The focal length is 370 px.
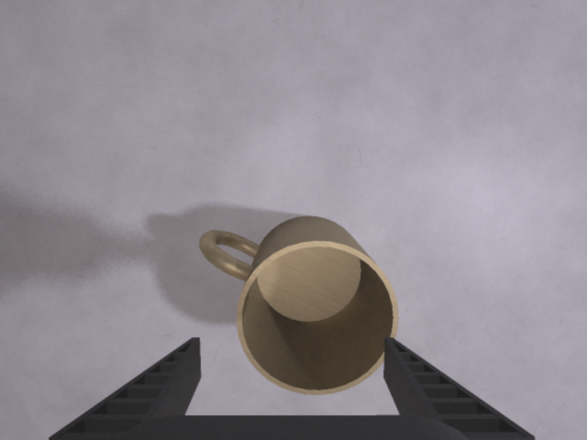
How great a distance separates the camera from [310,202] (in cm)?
28.8

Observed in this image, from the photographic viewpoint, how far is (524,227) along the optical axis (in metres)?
0.293

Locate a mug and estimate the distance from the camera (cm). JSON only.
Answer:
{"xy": [308, 304], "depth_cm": 29.6}

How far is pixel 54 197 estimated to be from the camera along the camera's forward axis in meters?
0.285

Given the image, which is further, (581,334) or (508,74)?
(581,334)

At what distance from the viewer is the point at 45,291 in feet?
0.971

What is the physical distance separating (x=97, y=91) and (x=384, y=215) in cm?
23.4

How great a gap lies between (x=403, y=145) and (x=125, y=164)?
0.693 ft

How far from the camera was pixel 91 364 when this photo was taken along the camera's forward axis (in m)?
0.306

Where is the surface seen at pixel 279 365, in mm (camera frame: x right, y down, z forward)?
(-8, 86, 222)

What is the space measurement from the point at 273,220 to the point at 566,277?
23.9cm

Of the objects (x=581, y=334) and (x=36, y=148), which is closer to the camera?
(x=36, y=148)

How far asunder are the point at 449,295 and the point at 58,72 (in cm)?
34.3

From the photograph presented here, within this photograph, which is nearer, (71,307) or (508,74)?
(508,74)

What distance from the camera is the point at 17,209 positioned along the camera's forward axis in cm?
28.6

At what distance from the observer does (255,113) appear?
278 mm

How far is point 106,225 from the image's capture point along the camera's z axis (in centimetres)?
28.9

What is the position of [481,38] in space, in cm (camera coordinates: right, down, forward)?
(13.7, -13.2, 27.2)
